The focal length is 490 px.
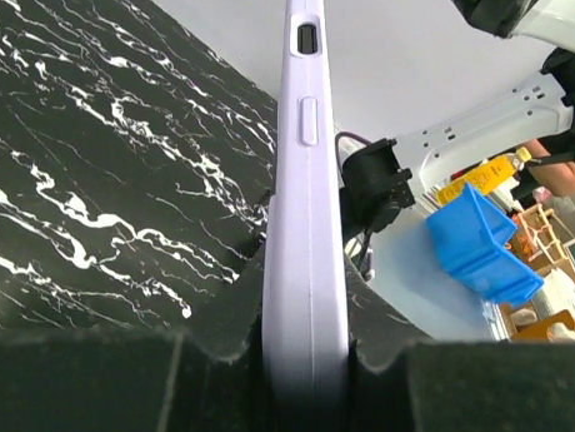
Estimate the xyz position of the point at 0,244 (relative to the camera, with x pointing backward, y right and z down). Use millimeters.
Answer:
(-348, -199, 20)

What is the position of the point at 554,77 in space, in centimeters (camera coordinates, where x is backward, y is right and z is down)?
(-51.0, 29.3, -15.2)

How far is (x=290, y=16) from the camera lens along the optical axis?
0.469 feet

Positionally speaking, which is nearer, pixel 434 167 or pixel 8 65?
pixel 8 65

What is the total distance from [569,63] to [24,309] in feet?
1.83

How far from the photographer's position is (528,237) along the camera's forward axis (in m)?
3.53

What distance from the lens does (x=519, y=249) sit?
3548mm

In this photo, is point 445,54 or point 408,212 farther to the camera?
point 408,212

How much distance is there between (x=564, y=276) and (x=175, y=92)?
9.427 ft

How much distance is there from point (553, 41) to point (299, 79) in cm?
39.5

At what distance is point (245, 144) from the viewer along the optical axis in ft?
2.13

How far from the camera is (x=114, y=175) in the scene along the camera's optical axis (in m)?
0.46

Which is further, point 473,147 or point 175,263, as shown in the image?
point 473,147

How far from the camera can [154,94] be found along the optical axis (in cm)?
56.6

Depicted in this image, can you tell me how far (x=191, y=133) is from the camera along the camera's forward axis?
577 mm

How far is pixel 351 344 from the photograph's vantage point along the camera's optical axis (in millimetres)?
78

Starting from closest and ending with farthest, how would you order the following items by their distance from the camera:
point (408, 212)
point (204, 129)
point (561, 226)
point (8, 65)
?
1. point (8, 65)
2. point (204, 129)
3. point (408, 212)
4. point (561, 226)

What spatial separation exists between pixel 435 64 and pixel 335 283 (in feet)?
2.72

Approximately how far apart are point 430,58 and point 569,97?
353 mm

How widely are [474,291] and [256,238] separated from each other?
58.5 centimetres

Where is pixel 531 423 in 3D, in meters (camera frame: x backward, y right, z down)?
(-0.030, 0.015, 0.013)

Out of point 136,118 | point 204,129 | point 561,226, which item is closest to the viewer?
point 136,118

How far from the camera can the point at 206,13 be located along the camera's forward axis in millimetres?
747
